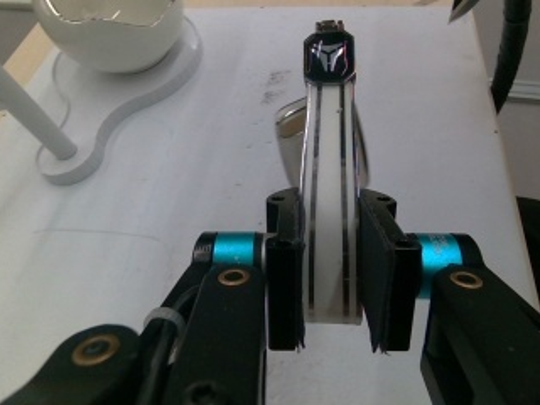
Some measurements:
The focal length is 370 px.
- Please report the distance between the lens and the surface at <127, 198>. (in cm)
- 33.2 cm
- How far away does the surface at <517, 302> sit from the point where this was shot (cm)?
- 5.8 cm
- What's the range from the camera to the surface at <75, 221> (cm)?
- 32.6 cm
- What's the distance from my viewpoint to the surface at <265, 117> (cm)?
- 36.1 cm
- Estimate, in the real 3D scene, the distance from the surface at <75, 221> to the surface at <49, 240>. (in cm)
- 2.4 cm
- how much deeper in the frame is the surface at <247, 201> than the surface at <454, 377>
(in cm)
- 24.9 cm
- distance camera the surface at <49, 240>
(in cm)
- 32.0 cm
